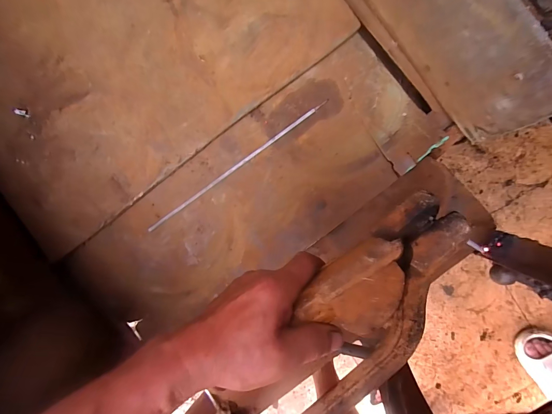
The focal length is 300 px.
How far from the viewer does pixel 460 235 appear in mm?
204

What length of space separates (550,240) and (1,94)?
140.0 cm

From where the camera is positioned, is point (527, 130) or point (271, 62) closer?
point (271, 62)

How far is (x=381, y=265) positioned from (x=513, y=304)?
3.306 feet

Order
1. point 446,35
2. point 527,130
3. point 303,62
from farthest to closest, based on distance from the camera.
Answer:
1. point 527,130
2. point 303,62
3. point 446,35

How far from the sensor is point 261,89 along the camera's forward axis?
45.7 cm

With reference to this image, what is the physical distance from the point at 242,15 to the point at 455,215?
429 mm

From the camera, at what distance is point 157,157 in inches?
18.23

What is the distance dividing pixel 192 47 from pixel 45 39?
243mm

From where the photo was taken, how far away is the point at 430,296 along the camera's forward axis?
921 millimetres

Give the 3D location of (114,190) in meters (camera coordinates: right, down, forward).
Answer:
(-0.252, -0.026, 0.467)

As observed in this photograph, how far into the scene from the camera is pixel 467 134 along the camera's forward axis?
17.63 inches

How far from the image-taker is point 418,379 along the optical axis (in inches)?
37.27

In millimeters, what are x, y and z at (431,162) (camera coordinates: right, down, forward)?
(236, -67, 454)

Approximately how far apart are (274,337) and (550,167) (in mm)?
1136

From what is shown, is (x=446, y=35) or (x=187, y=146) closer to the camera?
(x=446, y=35)

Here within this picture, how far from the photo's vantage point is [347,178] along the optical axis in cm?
46.5

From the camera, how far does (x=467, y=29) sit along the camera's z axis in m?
0.343

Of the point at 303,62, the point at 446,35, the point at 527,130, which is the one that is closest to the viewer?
the point at 446,35

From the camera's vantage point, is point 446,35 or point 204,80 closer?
point 446,35

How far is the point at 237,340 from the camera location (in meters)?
0.199

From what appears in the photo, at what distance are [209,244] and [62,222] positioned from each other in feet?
0.766

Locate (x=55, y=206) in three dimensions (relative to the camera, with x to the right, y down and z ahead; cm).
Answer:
(-35.2, -0.1, 47.6)
